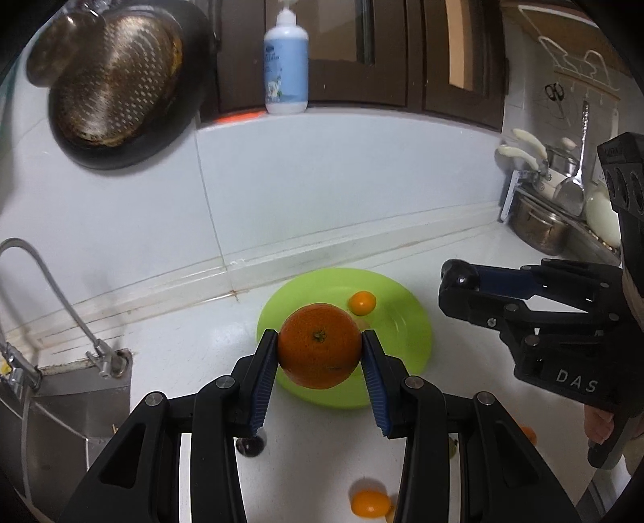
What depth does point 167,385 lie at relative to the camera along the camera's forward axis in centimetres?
24.5

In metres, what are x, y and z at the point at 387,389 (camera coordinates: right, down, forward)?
(0.023, 0.039, 0.075)

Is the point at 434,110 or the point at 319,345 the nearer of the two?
the point at 319,345

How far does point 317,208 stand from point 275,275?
0.407 feet

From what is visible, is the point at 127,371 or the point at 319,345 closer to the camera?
the point at 319,345

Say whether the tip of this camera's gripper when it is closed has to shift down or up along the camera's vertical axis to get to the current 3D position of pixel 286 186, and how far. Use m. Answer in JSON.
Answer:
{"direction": "up", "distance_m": 0.155}

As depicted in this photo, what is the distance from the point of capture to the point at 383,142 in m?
0.336

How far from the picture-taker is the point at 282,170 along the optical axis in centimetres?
30.9

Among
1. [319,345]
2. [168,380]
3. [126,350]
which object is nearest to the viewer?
[319,345]

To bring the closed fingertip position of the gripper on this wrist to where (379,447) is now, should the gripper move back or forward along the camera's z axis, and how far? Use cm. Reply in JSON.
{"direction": "forward", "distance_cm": 6.6}

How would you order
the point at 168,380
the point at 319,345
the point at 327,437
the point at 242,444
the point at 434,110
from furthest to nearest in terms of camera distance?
1. the point at 434,110
2. the point at 168,380
3. the point at 327,437
4. the point at 242,444
5. the point at 319,345

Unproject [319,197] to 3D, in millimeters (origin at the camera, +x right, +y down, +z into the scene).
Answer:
(0, -112, 355)

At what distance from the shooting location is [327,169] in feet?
1.090

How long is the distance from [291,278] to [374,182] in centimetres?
20.7

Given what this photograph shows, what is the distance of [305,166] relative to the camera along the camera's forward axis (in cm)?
31.8

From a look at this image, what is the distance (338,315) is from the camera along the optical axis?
0.107m

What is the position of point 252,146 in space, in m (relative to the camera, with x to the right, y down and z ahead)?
(-0.083, -0.159, 0.273)

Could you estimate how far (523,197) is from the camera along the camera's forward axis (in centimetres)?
46.1

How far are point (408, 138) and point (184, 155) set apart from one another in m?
0.337

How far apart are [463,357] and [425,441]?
11.11 inches

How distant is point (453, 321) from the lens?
31.8cm

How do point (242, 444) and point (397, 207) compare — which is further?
point (397, 207)

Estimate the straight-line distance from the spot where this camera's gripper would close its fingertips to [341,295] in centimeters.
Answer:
22.9

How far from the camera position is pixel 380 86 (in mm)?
335

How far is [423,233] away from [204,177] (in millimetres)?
411

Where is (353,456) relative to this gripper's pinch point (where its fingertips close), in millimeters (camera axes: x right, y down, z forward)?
(34, 144, 61)

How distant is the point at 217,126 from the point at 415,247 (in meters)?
0.406
